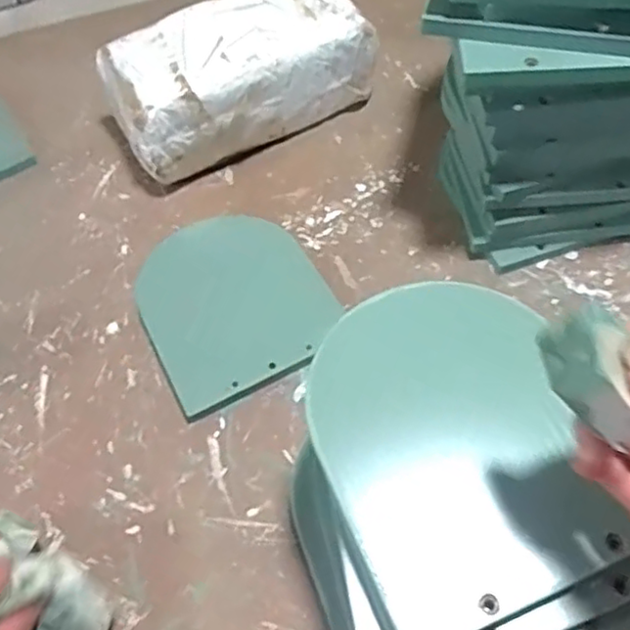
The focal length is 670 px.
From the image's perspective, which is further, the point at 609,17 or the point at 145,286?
the point at 145,286

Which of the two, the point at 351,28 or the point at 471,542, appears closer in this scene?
the point at 471,542

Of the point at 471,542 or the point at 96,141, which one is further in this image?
the point at 96,141

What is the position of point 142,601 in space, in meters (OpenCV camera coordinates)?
(-0.114, 0.189, 0.444)

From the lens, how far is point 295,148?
26.36 inches

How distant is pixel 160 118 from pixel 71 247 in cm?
14.7

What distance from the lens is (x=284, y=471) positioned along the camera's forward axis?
0.49 meters

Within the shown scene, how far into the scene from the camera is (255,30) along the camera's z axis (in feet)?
1.97

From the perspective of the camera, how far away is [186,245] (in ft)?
1.96

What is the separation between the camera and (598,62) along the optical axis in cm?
41.3

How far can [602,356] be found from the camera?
8.65 inches

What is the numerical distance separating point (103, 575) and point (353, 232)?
345 mm

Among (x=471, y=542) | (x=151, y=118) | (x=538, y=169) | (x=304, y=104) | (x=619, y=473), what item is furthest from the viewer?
(x=304, y=104)

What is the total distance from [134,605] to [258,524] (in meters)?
0.10

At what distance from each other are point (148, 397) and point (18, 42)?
519mm

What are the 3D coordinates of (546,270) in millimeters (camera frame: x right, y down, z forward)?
(197, -38, 570)

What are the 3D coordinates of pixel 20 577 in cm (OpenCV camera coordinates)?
(-17.2, 15.3, 39.1)

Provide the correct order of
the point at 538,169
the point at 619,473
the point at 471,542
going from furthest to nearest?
the point at 538,169
the point at 471,542
the point at 619,473

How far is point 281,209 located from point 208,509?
283 mm

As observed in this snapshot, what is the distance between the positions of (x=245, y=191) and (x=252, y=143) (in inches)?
1.83

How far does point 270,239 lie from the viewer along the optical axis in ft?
1.96

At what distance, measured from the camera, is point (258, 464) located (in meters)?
0.49

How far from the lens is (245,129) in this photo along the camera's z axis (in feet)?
2.02
